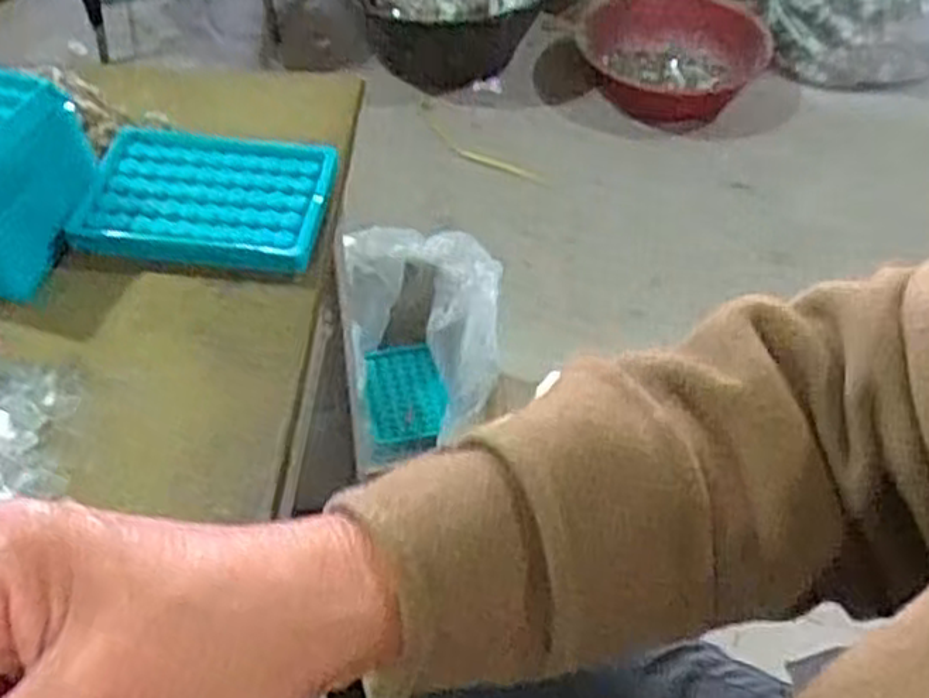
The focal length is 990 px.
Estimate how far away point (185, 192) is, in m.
0.549
